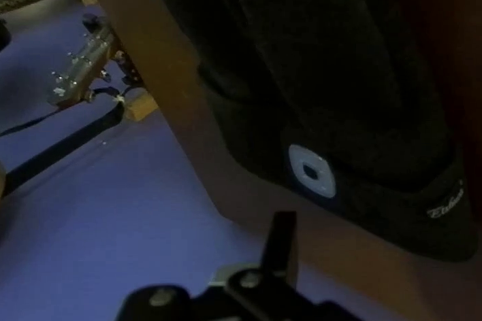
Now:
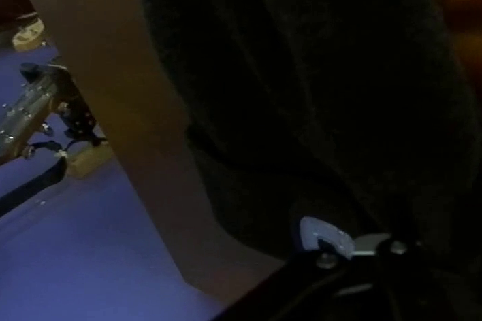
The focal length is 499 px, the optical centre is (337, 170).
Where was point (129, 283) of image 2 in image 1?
[173, 213]
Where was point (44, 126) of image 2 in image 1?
[103, 73]
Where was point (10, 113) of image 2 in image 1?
[74, 60]
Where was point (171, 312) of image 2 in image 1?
[207, 239]
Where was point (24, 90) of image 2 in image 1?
[86, 40]
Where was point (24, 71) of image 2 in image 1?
[85, 21]
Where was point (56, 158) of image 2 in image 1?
[115, 103]
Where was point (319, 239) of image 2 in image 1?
[304, 165]
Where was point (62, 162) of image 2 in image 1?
[119, 106]
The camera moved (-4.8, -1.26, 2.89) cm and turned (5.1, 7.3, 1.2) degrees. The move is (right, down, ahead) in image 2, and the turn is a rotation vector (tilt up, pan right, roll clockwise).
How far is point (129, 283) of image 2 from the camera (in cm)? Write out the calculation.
Same point in image 1: (173, 213)
Lens distortion: small
With the camera's turn undone = (173, 213) rotated by (-5.1, -7.3, -1.2) degrees = (98, 266)
Shift in x = 98 - 129 = -31 px
Pixels from centre = 98 - 337 = -239 px
Depth = (focal length * move right - pixels from centre * move ahead) / shift = (499 * (-4.8) - (-239) * 2.89) / (-31) = (-2395.2 - (-690.71)) / (-31) = -1704.49 / (-31) = 55.0 cm
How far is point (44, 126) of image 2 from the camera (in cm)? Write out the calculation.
Same point in image 1: (103, 73)
Lens distortion: small
With the camera's turn undone = (103, 73) rotated by (-5.1, -7.3, -1.2) degrees = (22, 119)
Shift in x = 22 - 44 = -22 px
Pixels from centre = 22 - 337 = -315 px
Depth = (focal length * move right - pixels from centre * move ahead) / shift = (499 * (-4.8) - (-315) * 2.89) / (-22) = (-2395.2 - (-910.35)) / (-22) = -1484.85 / (-22) = 67.5 cm
